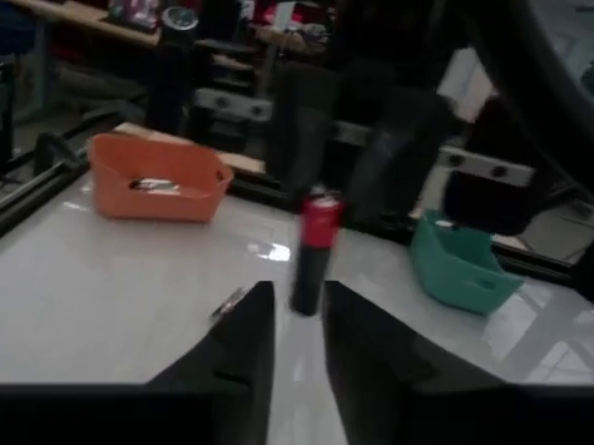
- Which side of the image has the orange tray seen at x=130, y=158 in it, left or right?
[a] right
[b] left
- [b]
- With x increasing rightward, is the step dx from the orange tray seen at x=130, y=158 to the image centre positive?
[a] yes
[b] no
- [a]
